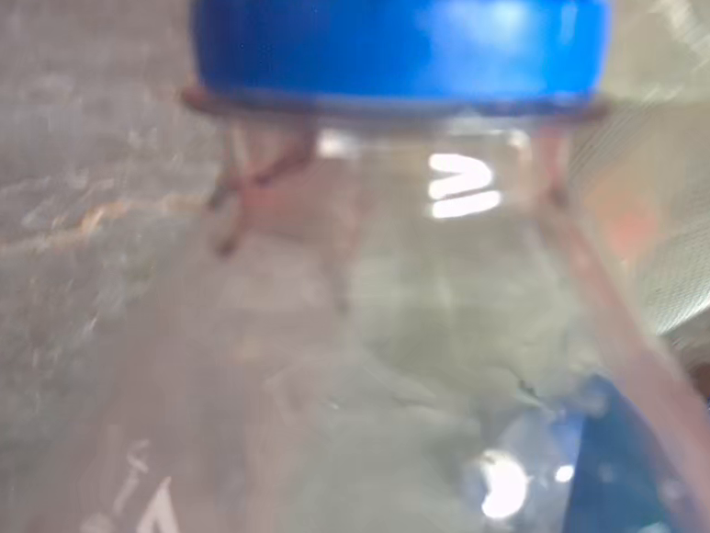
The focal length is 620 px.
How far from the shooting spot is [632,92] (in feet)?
0.656

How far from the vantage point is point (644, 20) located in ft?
0.604

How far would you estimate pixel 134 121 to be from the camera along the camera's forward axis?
425mm

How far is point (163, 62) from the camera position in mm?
462

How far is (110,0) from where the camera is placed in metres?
0.478

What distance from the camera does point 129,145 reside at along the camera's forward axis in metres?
0.414

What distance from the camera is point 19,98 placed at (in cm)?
40.4
